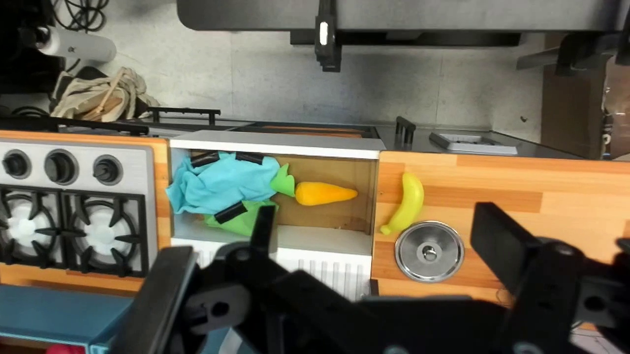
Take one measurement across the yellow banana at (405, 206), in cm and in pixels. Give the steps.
Real span ≈ 8.9 cm
Endpoints: (394, 233), (417, 178)
Apparent span = sqrt((417 - 394)^2 + (233 - 178)^2) = 60 px
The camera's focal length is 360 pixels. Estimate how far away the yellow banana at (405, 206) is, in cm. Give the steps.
Distance = focal length * real span / apparent span = 360 * 8.9 / 60 = 53.4 cm
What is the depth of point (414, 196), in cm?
51.0
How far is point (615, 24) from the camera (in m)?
0.33
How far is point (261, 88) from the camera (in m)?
1.16
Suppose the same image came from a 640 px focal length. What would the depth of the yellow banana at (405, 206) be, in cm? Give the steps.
Distance = focal length * real span / apparent span = 640 * 8.9 / 60 = 94.9 cm
